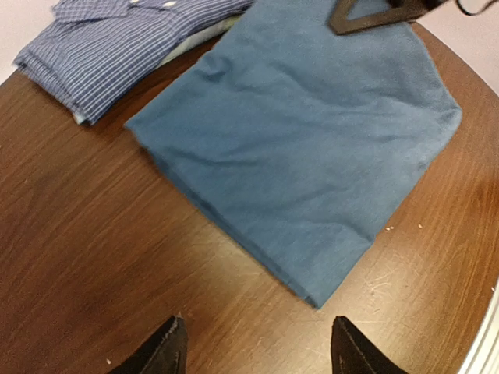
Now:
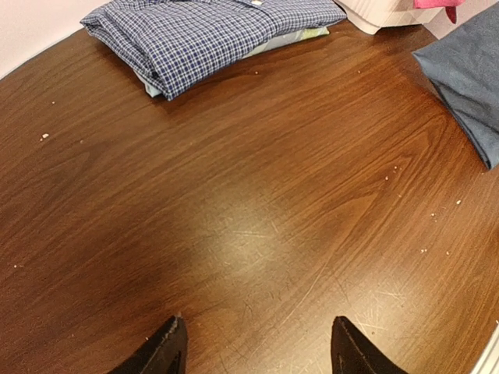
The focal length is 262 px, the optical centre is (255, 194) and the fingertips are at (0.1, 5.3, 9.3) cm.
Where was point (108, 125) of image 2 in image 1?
[46, 159]
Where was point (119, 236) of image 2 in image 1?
[67, 265]
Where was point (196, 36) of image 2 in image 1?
[108, 54]
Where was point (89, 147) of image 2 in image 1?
[33, 185]
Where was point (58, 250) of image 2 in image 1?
[22, 286]
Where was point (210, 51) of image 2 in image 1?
[122, 65]
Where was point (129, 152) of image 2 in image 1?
[66, 182]
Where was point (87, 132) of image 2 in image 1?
[29, 171]
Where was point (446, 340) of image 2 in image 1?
[433, 321]
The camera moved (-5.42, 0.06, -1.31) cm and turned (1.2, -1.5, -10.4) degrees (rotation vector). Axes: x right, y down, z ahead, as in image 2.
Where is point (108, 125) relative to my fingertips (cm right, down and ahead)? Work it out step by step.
In image 1: (46, 159)
Lens distortion: too large to triangulate
Depth ~ 23.7 cm
Right of the camera ~ -15.3 cm
Down from the camera ~ -7.3 cm
From the fingertips = (right, down, depth) - fingertips = (-15.3, -7.3, 23.7) - (0.1, 5.3, 9.3) = (-15.4, -12.6, 14.4) cm
Between the fingers? no
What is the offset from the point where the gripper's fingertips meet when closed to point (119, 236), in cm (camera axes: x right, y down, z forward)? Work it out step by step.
In image 1: (67, 265)
Lens distortion: too large to triangulate
Depth ~ 20.3 cm
Right of the camera ~ -11.7 cm
Down from the camera ~ 3.6 cm
From the fingertips = (right, down, depth) - fingertips = (-11.7, 3.6, 20.3) - (0.1, 5.3, 9.3) = (-11.8, -1.7, 11.0) cm
Between the fingers? no
